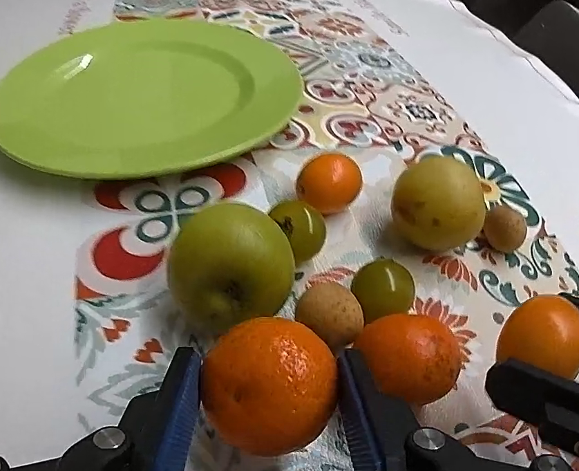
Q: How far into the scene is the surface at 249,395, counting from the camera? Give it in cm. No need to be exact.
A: 10
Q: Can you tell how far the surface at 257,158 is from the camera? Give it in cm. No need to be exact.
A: 25
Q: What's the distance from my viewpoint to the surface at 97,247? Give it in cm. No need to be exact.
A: 19
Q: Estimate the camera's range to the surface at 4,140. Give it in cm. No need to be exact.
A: 20
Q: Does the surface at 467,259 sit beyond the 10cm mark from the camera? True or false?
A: true
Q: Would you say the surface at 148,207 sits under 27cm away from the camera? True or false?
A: true
